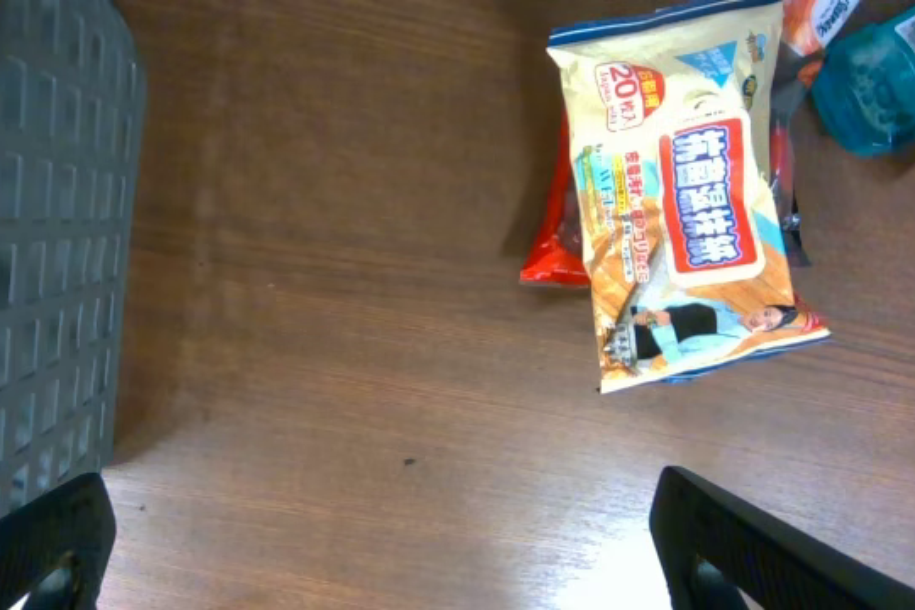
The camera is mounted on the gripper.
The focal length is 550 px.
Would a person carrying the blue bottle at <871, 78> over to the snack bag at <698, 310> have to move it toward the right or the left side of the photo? left
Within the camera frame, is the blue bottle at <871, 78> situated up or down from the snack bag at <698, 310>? up
